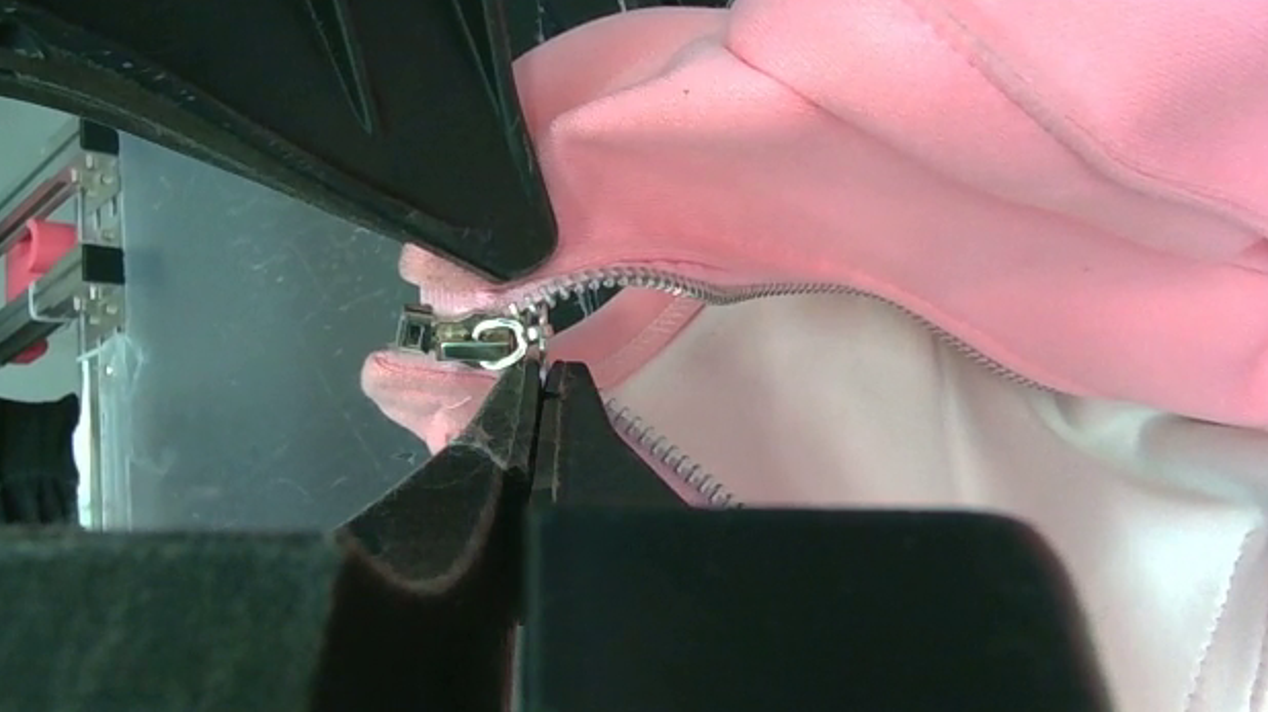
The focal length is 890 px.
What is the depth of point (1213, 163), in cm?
15.8
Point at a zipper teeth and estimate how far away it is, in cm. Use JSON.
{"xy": [544, 296], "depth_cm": 14.6}
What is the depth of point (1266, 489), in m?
0.213
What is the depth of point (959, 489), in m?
0.258
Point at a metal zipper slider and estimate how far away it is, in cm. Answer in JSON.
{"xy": [491, 341], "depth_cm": 14.5}
